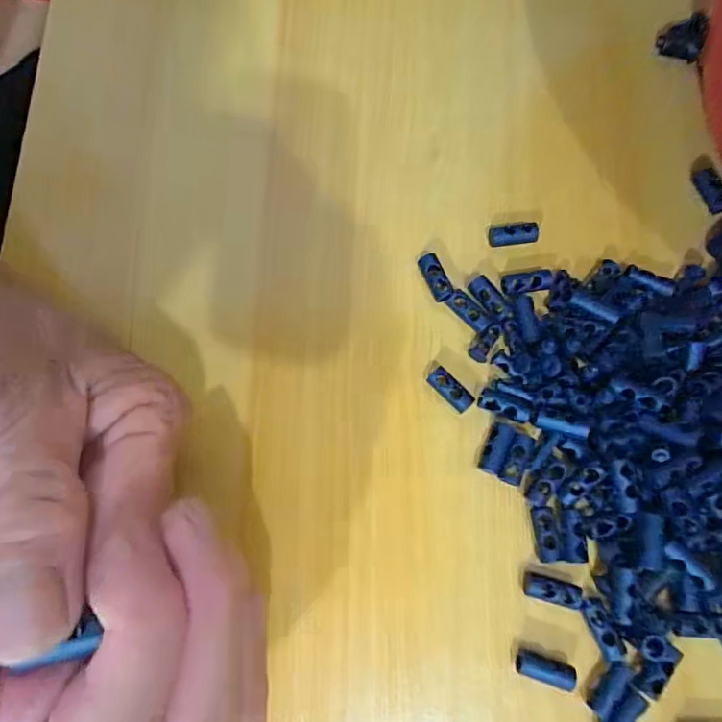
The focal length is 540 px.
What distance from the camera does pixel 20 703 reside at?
0.329 ft

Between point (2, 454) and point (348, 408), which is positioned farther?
point (348, 408)

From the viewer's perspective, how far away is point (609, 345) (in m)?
0.193

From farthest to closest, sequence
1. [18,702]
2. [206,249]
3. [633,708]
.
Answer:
[206,249] → [633,708] → [18,702]

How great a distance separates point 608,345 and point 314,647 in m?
0.147

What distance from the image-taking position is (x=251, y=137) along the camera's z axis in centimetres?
22.4

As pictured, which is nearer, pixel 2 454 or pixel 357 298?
pixel 2 454

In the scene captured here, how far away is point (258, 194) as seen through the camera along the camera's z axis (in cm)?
21.8

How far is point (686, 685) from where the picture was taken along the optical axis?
0.590ft

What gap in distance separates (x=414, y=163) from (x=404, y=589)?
163mm

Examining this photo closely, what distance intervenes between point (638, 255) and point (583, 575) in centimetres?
12.4

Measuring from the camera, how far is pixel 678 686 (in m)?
0.180

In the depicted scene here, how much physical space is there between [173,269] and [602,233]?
17.1cm

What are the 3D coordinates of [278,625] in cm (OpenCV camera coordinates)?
(-2.8, 9.0, 18.2)

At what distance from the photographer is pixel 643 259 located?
8.39 inches

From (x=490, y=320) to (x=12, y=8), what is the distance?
0.846 metres

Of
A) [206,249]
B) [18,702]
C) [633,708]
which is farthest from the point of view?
[206,249]

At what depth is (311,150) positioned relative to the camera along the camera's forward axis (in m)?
0.220

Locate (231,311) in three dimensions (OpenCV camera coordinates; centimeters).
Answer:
(-5.0, -1.9, 20.6)

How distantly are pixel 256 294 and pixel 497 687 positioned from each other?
0.163 metres

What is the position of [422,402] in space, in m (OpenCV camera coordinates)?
(0.023, 0.015, 0.198)

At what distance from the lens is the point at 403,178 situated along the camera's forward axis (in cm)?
21.7

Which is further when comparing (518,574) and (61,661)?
(518,574)
